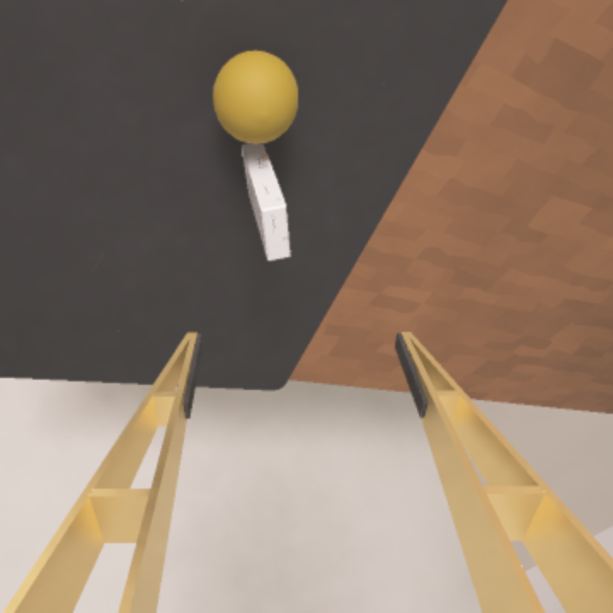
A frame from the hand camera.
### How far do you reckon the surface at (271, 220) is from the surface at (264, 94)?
5 centimetres

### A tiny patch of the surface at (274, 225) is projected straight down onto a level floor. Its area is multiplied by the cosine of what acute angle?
1 degree

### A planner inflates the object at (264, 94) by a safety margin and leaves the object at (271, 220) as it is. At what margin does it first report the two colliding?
1 centimetre

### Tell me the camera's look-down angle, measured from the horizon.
42 degrees

